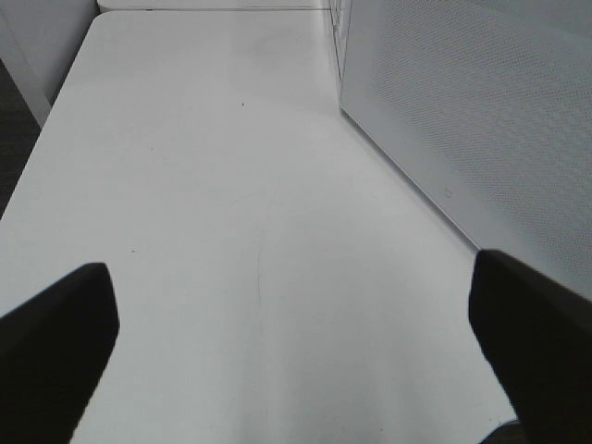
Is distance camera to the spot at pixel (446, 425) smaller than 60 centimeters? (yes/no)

yes

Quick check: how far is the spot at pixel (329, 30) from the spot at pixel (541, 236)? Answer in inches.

Best guess: 17.4 inches.

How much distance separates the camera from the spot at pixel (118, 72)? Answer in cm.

Approximately 59.3 centimeters.

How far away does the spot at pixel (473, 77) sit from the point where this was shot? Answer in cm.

Approximately 33.9 centimeters.

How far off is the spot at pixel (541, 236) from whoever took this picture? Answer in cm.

Approximately 33.8 centimeters.

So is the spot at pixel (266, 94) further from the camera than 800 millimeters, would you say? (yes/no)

no

